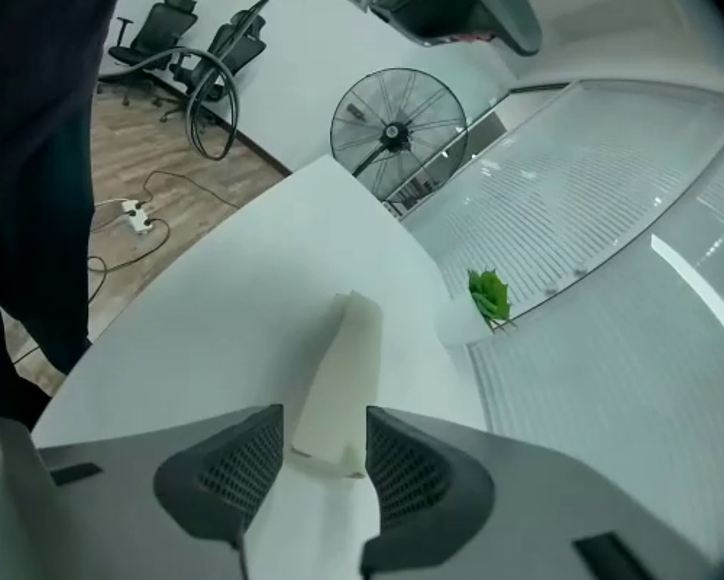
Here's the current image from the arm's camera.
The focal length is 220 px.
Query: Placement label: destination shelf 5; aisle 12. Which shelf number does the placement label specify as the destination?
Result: Shelf 5.
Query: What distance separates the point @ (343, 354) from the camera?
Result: 0.181 meters
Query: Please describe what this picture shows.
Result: A gripper is positioned around a pale, elongated object on a white table, with a fan, a green plant, office chairs and a person's dark-clothed legs visible around it.
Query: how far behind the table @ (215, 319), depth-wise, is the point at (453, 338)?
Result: 0.276 meters
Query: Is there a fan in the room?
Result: Yes, a fan with a round wire guard stands in the background.
